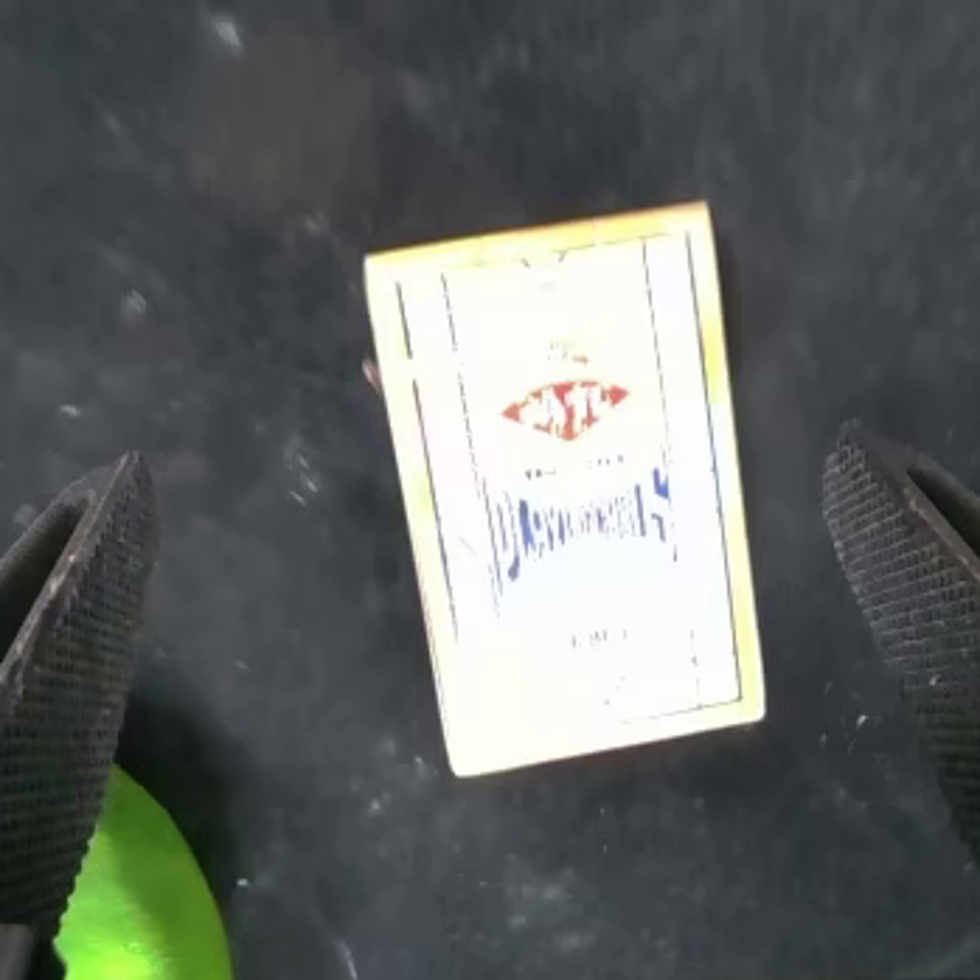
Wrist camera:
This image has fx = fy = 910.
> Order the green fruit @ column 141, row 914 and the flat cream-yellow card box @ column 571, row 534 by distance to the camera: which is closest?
green fruit
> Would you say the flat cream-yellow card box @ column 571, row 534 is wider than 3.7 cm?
yes
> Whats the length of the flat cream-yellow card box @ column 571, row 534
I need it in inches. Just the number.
3.9
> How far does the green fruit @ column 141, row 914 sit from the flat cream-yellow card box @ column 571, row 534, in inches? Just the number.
3.8
